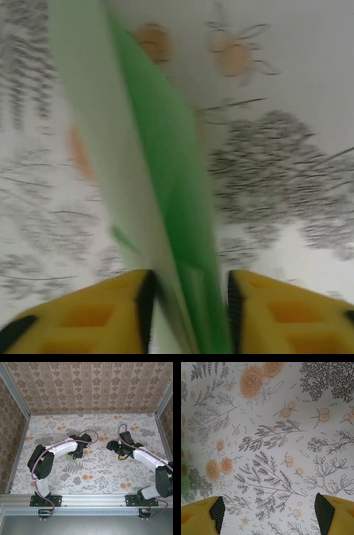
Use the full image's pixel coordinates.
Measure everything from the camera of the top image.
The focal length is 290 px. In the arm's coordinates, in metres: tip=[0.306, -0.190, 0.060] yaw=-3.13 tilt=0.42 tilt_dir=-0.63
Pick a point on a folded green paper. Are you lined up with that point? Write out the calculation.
Folded green paper: at (145, 184)
Going straight down, the gripper lands at: (222, 230)
Offset right in the image ≈ -0.032 m
Offset up in the image ≈ 0.023 m
Image right, in the arm's axes = (cos(yaw), sin(yaw)) = (cos(-3.13), sin(-3.13)) = (-1.000, -0.012)
Image up, in the arm's axes = (-sin(yaw), cos(yaw)) = (0.012, -1.000)
Move = offset right × image right + offset up × image up = -0.032 × (-1.000, -0.012) + 0.023 × (0.012, -1.000) = (0.032, -0.023) m
New position = tip + move = (0.306, -0.190) + (0.032, -0.023) = (0.338, -0.213) m
Distance to move = √(0.032² + (-0.023)²) = 0.039 m
Lined up (within 0.02 m)? 0.039 ≥ 0.02, so no
